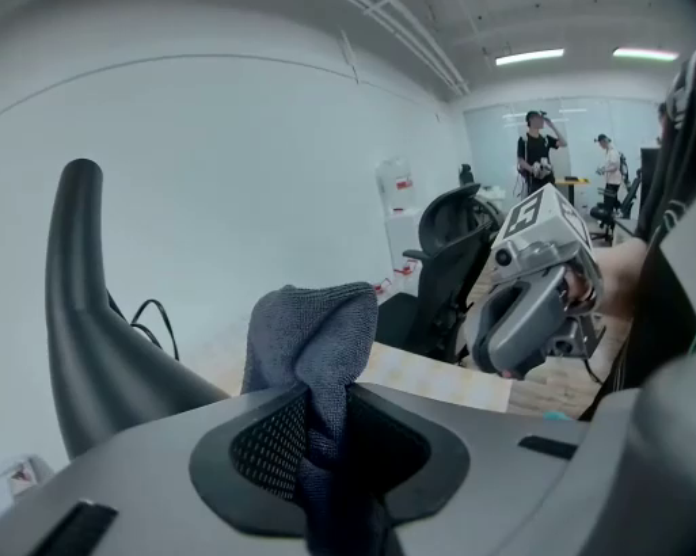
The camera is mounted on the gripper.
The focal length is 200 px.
Does the camera see pixel 227,358 at a greater distance than the spot at pixel 314,339?
Yes.

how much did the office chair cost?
the photo doesn't show what the chair cost, so i can't tell.

distance from the spot at pixel 314,339 to pixel 239,125? In cm, please. No need to be exact.
122

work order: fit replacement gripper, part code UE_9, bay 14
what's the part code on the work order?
it's UE_9

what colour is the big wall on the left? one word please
white

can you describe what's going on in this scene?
a gripper close to the camera is holding a folded piece of fabric in a bright room with plain walls. there's an office chair and another handheld device with a printed marker on it to the right. a couple of people are standing in the background under ceiling lights.

Does pixel 239,125 sit beyond the 50 cm mark from the camera?
Yes.

